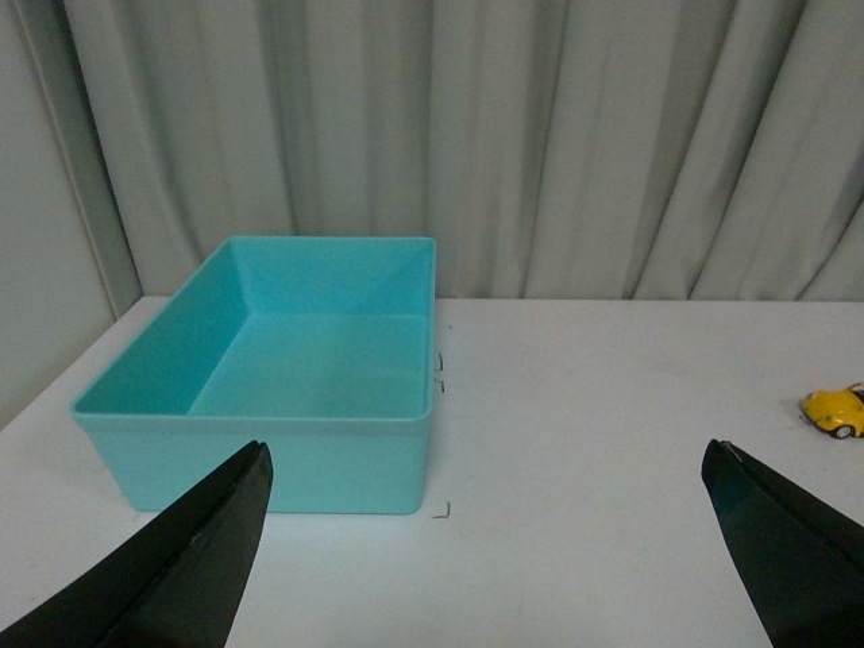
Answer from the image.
Prompt: Lateral offset direction of the teal bin located at 324,466 relative to the TCP: left or right?
Response: Left.

Prompt: As seen by the hand camera, should the hand move up or down to line up on the teal bin located at 324,466?
Response: Down.

Prompt: After a 30 cm push forward along its pointing axis, is the end effector still shy of the teal bin located at 324,466? Write 1 for yes and 0 for no.
Response: 0

